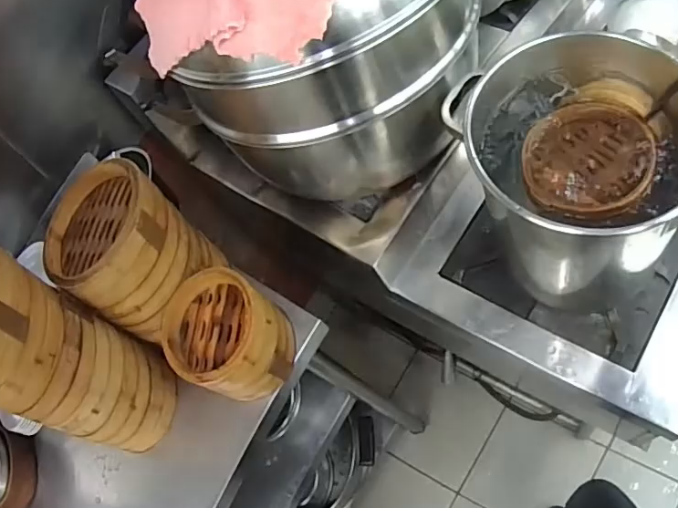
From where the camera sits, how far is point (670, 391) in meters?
0.628

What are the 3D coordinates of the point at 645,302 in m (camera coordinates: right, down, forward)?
(0.406, 0.065, 0.671)

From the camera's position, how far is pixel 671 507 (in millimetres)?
1203

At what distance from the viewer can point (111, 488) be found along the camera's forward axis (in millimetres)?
796

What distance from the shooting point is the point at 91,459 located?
0.831 meters

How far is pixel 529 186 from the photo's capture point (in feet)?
1.830

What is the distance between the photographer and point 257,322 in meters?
0.675

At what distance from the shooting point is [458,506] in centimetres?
140.2

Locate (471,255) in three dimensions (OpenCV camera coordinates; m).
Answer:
(0.189, 0.002, 0.785)

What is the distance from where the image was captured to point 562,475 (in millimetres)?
1320

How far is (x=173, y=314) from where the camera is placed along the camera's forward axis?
0.733 meters
